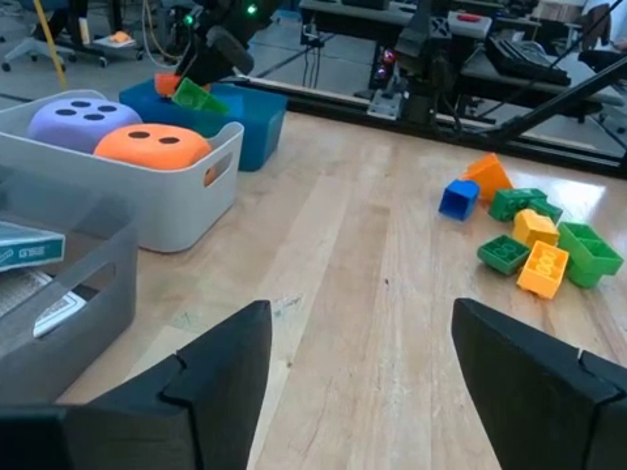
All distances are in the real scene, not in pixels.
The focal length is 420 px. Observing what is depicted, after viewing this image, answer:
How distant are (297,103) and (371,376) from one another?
54.8 centimetres

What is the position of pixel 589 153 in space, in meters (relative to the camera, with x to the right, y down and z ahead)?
(0.466, -0.138, 0.700)

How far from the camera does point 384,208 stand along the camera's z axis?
0.494 metres

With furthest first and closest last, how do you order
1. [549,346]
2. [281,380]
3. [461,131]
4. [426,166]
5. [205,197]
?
[461,131]
[426,166]
[205,197]
[281,380]
[549,346]

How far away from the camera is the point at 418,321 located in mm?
343

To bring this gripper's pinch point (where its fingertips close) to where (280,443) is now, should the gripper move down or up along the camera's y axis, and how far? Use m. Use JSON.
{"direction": "down", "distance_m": 0.102}

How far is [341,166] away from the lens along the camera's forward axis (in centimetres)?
57.4

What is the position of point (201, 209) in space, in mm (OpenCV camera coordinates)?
(-99, -23, 379)

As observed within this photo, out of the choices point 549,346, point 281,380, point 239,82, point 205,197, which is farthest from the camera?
point 239,82

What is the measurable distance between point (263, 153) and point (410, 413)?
0.349 meters

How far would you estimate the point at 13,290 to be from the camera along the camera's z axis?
0.911 feet

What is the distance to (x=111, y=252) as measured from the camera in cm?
25.5

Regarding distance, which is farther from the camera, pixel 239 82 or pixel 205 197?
pixel 239 82

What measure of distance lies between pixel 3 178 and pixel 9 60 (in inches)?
119.01

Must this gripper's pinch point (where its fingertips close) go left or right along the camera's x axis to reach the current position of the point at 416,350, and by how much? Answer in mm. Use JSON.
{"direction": "right", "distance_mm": 65}

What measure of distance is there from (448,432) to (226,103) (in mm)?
445

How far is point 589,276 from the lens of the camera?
391 mm

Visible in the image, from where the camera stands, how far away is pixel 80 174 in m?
0.338

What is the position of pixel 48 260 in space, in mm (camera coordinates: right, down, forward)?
(-181, 17, 290)

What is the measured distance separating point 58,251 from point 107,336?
2.78 inches

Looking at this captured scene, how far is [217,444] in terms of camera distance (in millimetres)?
68

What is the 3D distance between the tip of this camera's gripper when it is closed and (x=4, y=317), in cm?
17.7

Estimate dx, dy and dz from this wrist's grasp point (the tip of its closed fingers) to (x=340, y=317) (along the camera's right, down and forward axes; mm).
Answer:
(9, 46, 228)

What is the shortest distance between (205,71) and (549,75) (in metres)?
0.729

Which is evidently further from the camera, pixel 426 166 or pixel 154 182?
pixel 426 166

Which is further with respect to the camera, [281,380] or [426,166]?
[426,166]

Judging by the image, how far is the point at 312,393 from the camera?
0.903 ft
